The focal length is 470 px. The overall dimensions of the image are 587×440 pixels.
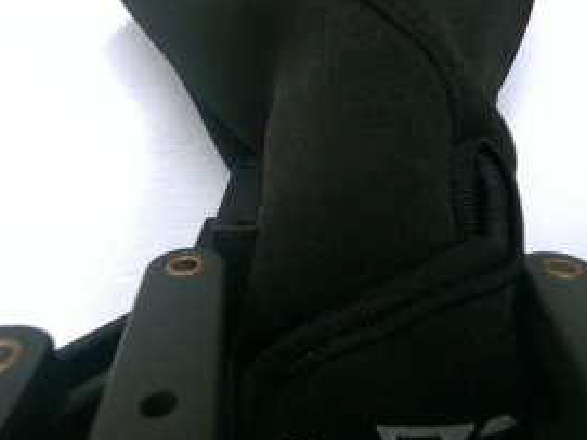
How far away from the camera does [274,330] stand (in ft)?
0.235

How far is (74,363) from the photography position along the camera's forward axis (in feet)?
0.227

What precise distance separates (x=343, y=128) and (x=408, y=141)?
10 mm

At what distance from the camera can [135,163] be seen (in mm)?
132

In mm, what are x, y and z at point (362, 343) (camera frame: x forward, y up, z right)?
(66, -17, 10)

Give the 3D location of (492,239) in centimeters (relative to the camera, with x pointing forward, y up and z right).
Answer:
(6.8, -0.3, 3.0)

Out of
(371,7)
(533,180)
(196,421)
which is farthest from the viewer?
(533,180)

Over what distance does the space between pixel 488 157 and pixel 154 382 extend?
5.8 centimetres

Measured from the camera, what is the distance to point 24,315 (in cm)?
12.4

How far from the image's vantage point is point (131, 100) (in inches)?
5.35

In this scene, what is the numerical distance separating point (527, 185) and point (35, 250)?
0.133 meters

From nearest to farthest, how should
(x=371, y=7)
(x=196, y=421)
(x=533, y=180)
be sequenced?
(x=196, y=421), (x=371, y=7), (x=533, y=180)

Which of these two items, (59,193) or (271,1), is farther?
(59,193)

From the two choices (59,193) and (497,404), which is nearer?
(497,404)

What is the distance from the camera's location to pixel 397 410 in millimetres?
65

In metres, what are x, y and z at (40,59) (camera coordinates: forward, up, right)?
(0.141, 0.048, -0.075)

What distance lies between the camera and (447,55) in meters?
0.072

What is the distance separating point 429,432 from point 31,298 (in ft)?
0.347

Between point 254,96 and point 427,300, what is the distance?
0.052 metres

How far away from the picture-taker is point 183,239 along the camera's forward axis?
0.126 meters

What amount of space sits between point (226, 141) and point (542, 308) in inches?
2.94

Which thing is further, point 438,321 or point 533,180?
point 533,180

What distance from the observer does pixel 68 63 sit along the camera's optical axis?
140 mm
